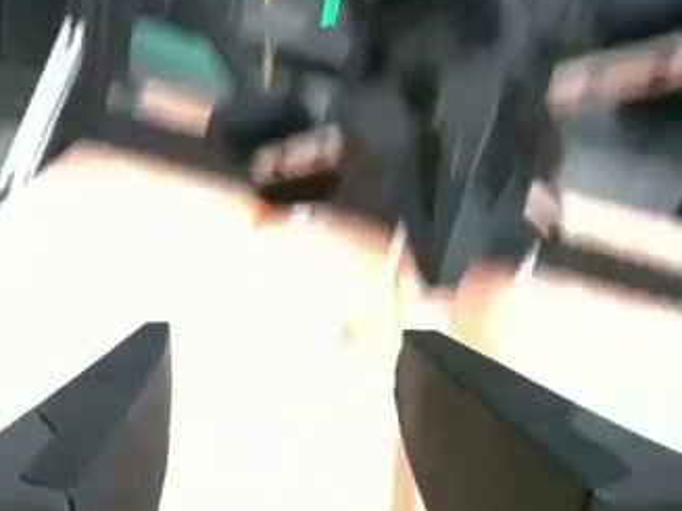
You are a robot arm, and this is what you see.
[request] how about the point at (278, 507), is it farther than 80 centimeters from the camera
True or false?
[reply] False
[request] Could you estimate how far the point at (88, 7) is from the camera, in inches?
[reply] 21.4 inches, roughly.
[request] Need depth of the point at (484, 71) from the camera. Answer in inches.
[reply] Its depth is about 9.9 inches.
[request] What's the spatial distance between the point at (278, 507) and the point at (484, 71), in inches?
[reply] My estimate is 8.9 inches.
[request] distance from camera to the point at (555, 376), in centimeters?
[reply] About 49.4 centimeters.
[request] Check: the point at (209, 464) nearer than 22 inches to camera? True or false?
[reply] True
